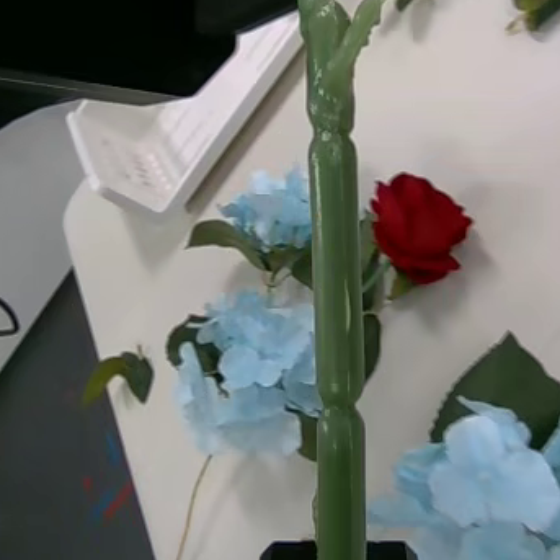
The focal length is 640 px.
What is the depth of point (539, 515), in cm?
29.8
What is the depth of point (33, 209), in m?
2.59
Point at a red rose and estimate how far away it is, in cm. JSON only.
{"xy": [420, 231], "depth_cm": 48.1}
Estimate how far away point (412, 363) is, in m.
0.51
